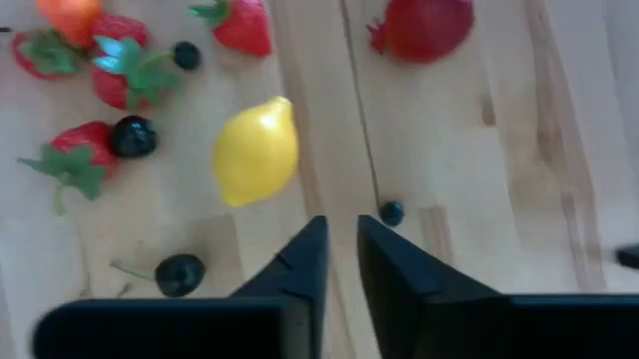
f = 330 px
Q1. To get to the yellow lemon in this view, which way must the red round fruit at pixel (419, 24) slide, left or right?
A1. left

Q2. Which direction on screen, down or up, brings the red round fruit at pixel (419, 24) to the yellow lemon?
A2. down

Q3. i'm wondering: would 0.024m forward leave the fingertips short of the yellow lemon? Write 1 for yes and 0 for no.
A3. 1

